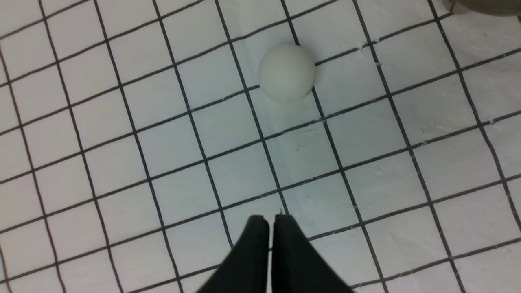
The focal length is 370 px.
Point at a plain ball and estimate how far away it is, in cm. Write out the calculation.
Location: (286, 66)
Edges: (286, 44), (286, 103)
Size in pixels = 103 - 44 = 59 px
Physical size ≈ 4.0 cm
Depth = focal length · physical size / size in pixels = 370 · 4.0 / 59 = 25.1 cm
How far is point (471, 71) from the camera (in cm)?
25.0
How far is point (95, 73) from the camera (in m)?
0.299
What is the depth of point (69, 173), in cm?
29.8
